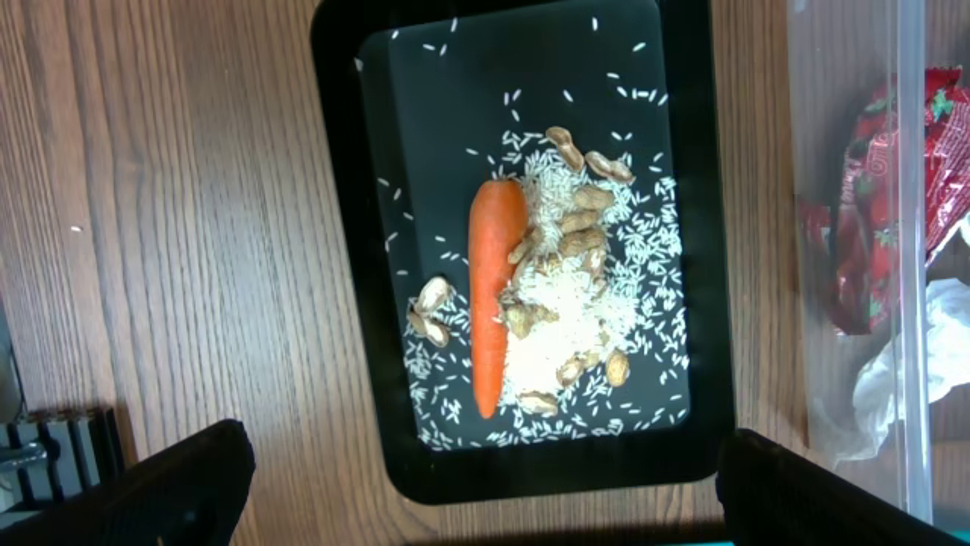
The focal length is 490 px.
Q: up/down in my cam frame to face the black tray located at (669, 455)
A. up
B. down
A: B.
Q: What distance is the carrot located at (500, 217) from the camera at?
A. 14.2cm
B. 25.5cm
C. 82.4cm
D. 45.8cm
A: B.
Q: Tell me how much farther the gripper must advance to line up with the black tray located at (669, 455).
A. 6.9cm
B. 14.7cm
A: B.
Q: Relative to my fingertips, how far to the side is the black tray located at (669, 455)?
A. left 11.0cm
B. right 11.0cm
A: B.
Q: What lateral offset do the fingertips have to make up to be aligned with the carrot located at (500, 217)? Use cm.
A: Right 0.8cm
